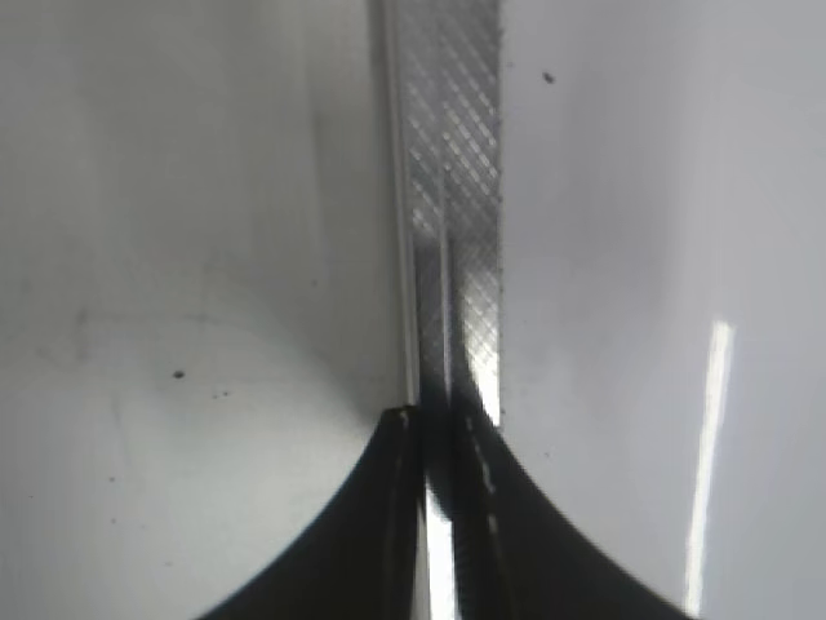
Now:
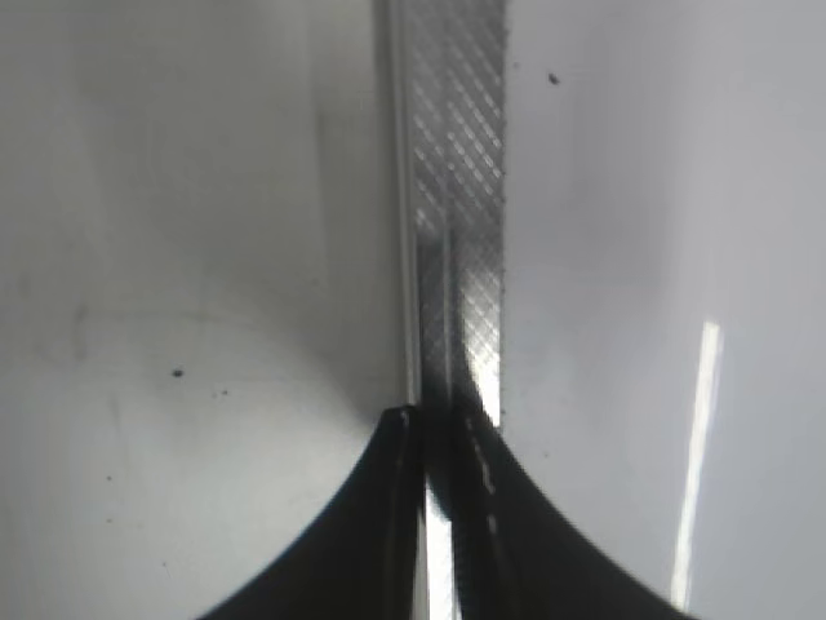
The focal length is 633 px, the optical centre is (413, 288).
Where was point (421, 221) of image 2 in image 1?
[418, 222]
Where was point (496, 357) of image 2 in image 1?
[495, 356]
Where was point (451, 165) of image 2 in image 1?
[447, 166]
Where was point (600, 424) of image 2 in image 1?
[601, 423]
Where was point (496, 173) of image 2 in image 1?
[492, 173]
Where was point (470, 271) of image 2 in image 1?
[468, 271]
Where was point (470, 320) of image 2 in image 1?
[468, 320]
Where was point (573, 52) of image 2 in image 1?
[569, 50]
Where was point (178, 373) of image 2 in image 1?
[179, 375]
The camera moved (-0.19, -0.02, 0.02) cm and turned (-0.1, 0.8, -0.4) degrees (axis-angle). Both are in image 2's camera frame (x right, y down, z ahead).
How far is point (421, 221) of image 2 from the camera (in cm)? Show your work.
In image 1: (418, 222)
Lens distortion: small
Corrected for the turn = (418, 222) rotated by (0.1, -0.8, 0.4) degrees = (410, 221)
Shift in x = 410 - 421 = -11 px
Pixels from centre = 410 - 413 = -3 px
Depth = (focal length * move right - pixels from centre * move ahead) / shift = (633 * (-0.19) - (-3) * 0.02) / (-11) = (-120.27 - (-0.06)) / (-11) = -120.21 / (-11) = 10.9 cm
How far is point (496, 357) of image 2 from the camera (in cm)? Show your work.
In image 1: (495, 356)
Lens distortion: small
Corrected for the turn = (495, 356) rotated by (0.1, -0.8, 0.4) degrees = (486, 355)
Shift in x = 486 - 496 = -10 px
Pixels from centre = 486 - 413 = 73 px
Depth = (focal length * move right - pixels from centre * move ahead) / shift = (633 * (-0.19) - 73 * 0.02) / (-10) = (-120.27 - 1.46) / (-10) = -121.73 / (-10) = 12.2 cm
